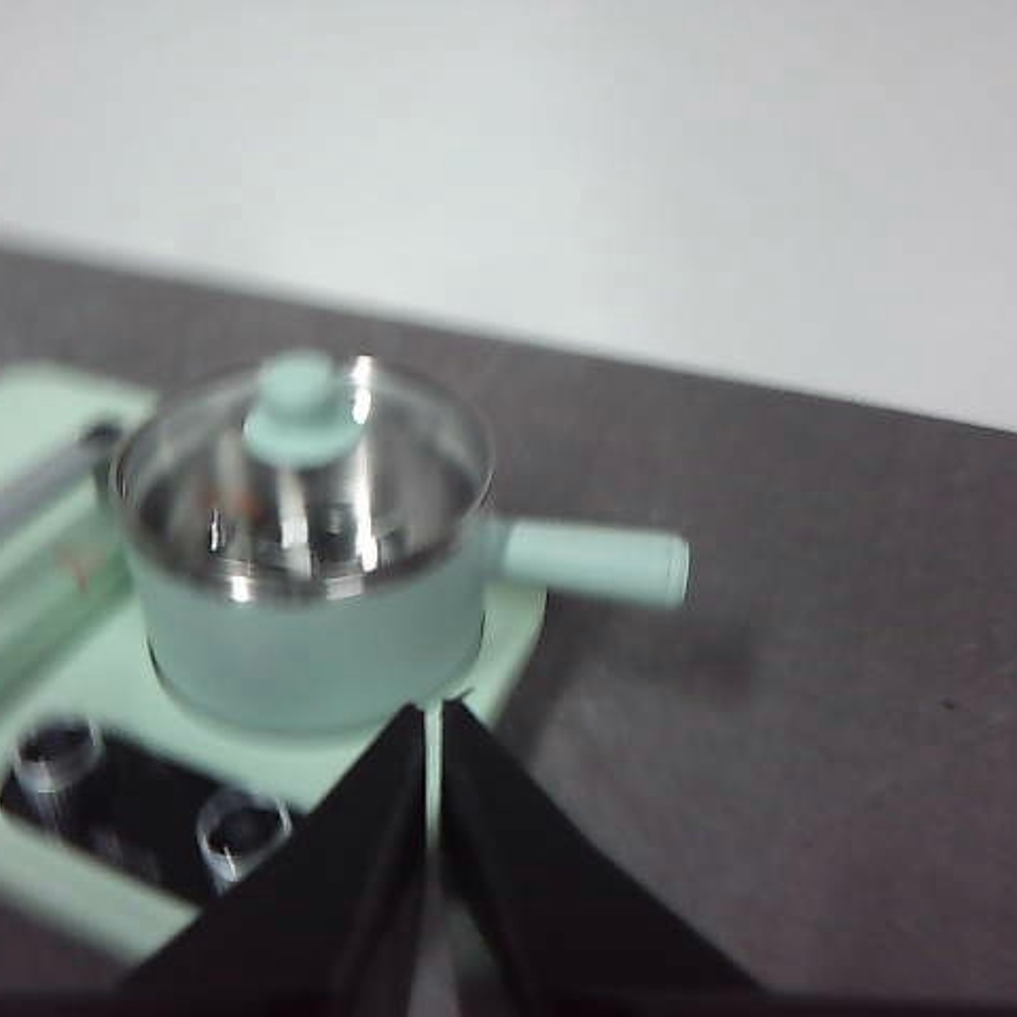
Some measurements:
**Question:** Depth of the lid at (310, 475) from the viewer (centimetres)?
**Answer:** It's roughly 38.5 centimetres from the lens.

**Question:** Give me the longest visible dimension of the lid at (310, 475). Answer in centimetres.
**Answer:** 15.1 centimetres end to end.

